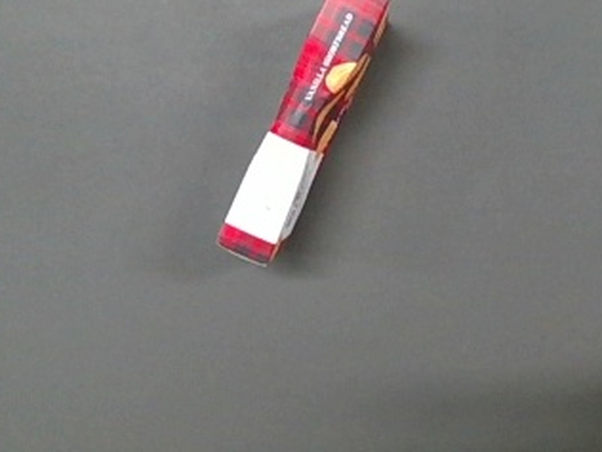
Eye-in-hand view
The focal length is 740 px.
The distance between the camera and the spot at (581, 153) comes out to 616 mm.
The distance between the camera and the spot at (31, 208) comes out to 657 mm.
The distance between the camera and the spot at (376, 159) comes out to 630 mm.
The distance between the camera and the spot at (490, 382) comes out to 637 mm.
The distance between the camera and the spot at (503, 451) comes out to 641 mm.
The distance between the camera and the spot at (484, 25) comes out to 614 mm.
